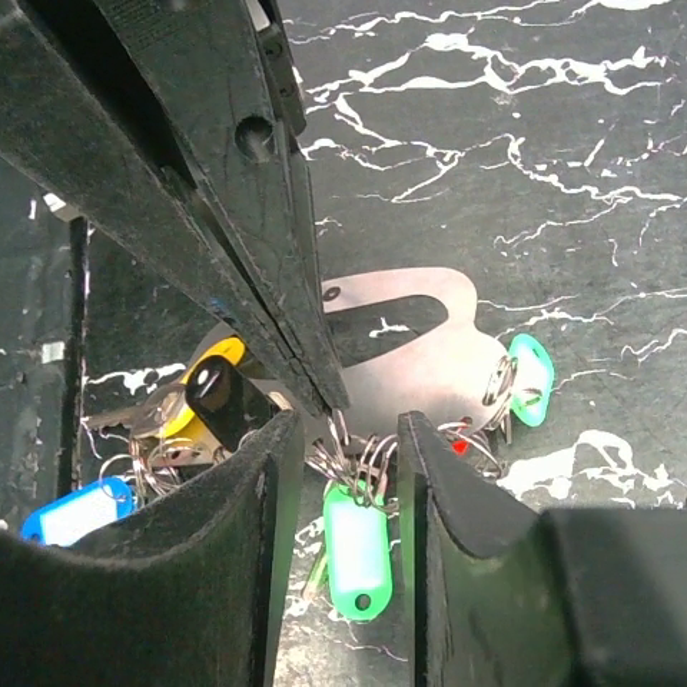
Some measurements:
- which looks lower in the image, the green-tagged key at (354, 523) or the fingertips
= The green-tagged key at (354, 523)
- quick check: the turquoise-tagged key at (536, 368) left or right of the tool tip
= right
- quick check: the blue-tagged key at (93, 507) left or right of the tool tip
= left
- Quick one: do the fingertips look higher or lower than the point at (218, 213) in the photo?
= Lower
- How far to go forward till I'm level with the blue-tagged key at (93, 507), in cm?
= 2.3
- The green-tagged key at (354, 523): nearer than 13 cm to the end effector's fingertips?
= Yes
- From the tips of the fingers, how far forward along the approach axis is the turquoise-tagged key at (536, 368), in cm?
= 6.0
